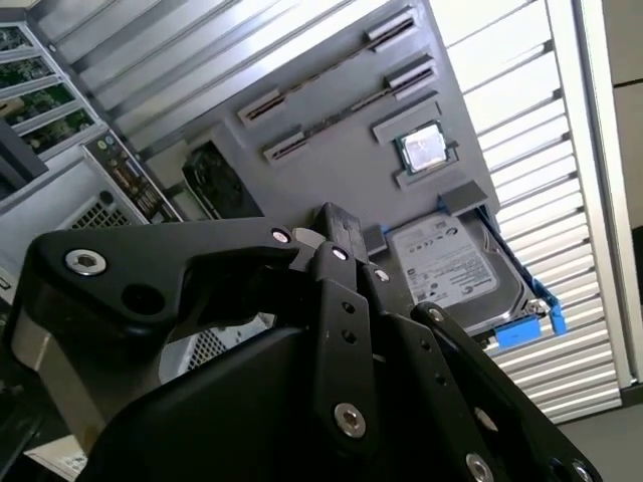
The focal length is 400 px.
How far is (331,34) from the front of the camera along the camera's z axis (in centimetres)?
29.5

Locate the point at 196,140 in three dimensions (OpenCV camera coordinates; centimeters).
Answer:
(-10.2, -8.3, 32.7)

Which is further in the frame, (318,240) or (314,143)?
(314,143)

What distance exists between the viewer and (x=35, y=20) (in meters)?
0.288

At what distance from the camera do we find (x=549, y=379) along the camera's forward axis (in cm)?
50.3

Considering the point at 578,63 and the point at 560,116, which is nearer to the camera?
the point at 578,63

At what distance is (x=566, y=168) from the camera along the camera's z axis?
35.4 centimetres

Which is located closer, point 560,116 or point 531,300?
point 531,300

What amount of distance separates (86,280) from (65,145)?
0.255m

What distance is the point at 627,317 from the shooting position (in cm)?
45.2

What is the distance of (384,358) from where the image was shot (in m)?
0.093

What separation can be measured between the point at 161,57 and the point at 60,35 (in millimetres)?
73

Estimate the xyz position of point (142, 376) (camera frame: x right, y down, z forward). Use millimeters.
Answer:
(-30, 23, 67)

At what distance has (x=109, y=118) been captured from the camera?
12.81 inches

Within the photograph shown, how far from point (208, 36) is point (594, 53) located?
0.295 metres

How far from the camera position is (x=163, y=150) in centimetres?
34.1

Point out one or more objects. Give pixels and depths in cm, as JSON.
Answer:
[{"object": "square chip", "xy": [422, 148], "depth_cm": 32.4}, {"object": "ram", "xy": [347, 112], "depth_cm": 31.8}]

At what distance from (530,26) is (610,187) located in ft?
0.554
